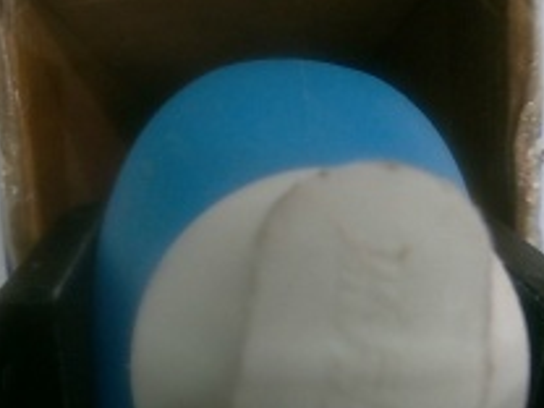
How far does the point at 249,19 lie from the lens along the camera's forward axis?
0.457 ft

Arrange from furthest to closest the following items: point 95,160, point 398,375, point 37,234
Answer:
point 95,160 > point 37,234 > point 398,375

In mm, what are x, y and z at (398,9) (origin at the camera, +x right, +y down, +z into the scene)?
(31, -48, 145)

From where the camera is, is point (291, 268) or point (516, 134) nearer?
point (291, 268)

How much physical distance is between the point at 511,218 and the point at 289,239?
5.6 cm

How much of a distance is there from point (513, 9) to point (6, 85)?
0.094 meters

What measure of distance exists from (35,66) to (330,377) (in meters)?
0.091

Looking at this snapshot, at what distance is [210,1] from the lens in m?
0.126

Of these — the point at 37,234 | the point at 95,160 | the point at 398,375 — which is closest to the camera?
the point at 398,375

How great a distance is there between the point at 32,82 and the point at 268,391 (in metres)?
0.085

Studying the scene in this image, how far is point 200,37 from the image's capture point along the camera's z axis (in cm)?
14.8

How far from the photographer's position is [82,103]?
0.475 feet

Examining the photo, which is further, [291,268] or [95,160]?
[95,160]

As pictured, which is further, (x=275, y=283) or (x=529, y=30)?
(x=529, y=30)

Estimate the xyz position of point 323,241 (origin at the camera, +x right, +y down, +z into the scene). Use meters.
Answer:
(0.005, 0.004, 0.061)

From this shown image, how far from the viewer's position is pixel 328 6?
0.137 m

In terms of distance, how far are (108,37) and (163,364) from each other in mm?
104

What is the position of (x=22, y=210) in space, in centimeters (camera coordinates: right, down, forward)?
(-4.6, 0.1, 10.1)

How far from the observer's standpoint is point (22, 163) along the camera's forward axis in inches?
4.17

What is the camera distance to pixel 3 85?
0.103m

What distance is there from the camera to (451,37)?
13.1 cm

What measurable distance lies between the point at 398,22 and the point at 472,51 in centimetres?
3.5

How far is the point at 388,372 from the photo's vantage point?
0.193 ft
